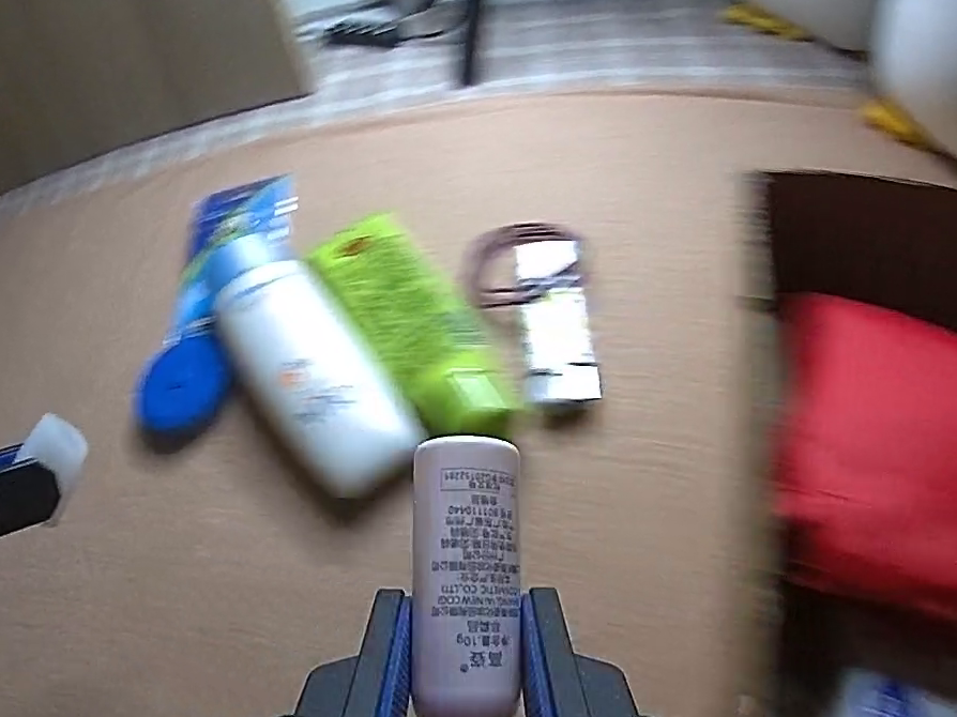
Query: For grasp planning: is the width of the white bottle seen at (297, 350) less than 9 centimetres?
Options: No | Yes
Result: Yes
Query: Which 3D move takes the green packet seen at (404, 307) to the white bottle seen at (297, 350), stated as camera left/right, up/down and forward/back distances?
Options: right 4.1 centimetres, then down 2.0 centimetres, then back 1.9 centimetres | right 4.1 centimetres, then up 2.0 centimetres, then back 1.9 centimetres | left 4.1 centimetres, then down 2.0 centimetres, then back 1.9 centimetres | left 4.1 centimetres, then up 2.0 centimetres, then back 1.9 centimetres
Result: left 4.1 centimetres, then down 2.0 centimetres, then back 1.9 centimetres
